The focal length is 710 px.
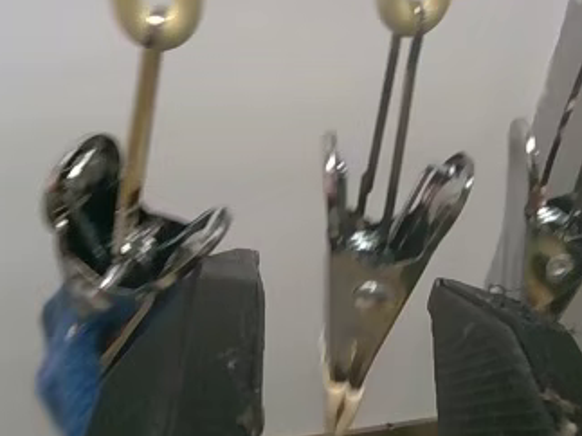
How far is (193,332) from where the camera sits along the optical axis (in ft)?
0.244

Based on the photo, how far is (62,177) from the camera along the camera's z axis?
0.139m

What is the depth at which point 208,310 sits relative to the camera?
7.8cm

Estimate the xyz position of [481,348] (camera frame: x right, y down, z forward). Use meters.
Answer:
(0.023, 0.016, 0.085)

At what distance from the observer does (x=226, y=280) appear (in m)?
0.084

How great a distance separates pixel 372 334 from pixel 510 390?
0.087 meters

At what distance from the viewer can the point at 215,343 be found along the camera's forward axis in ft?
0.241

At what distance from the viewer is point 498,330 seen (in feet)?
0.269

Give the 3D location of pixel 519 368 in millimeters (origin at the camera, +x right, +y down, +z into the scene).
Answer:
(25, 16, 75)

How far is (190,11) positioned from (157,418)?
4.24 inches

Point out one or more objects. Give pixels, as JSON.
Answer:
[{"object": "blue sock", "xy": [69, 361]}]

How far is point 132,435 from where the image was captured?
64mm

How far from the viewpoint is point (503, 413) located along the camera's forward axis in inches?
2.98
